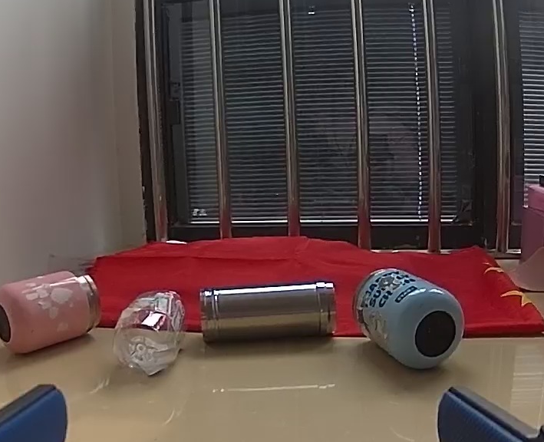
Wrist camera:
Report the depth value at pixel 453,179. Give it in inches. It's about 42.3 inches away.
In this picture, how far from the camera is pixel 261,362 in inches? Its depth is about 22.3 inches.
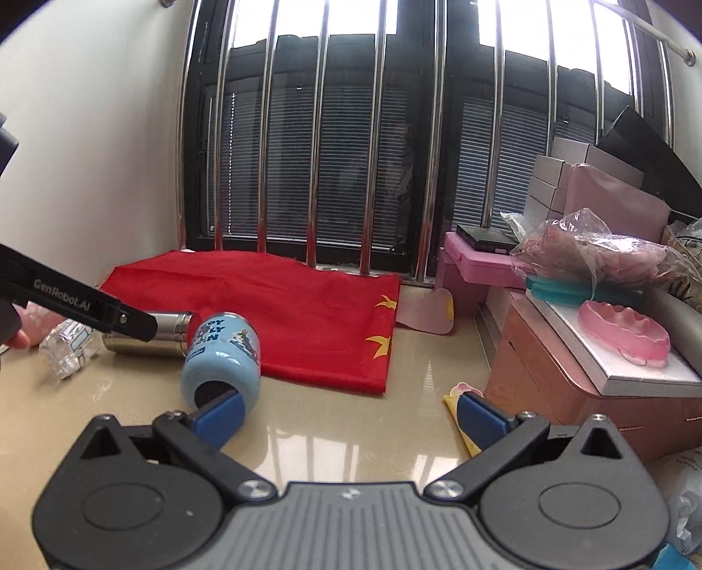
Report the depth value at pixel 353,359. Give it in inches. It's about 16.3 inches away.
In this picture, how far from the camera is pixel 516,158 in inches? Its depth is about 23.9 inches.
